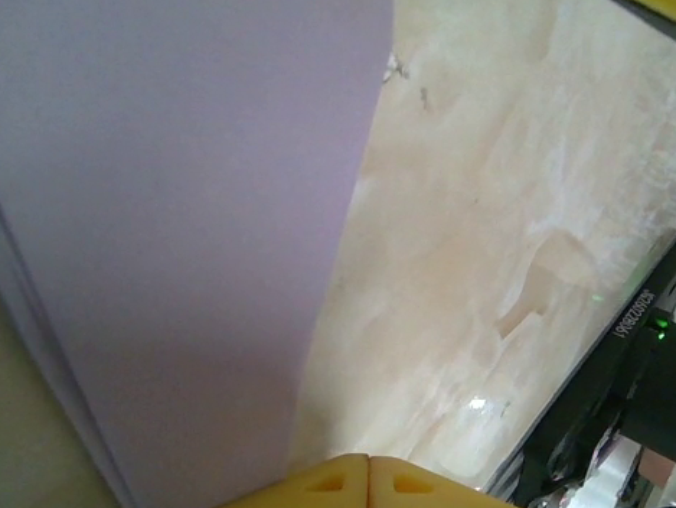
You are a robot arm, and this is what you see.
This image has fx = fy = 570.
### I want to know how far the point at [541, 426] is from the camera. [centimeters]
~21.1 centimeters.

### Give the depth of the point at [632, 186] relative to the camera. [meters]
~0.187 meters.

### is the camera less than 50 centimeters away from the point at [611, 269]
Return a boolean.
True

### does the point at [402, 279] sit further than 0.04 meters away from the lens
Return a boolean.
True

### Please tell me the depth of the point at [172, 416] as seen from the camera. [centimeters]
~6.4 centimeters.

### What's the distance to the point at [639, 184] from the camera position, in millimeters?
~194 millimeters.

